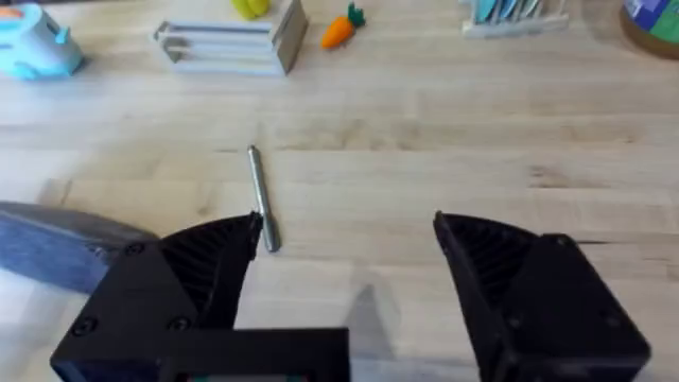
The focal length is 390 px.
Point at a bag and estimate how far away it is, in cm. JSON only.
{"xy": [64, 244], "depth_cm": 37.0}
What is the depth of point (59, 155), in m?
0.54
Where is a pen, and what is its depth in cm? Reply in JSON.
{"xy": [262, 202], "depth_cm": 44.4}
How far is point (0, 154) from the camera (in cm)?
55.6
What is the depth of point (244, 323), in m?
0.40
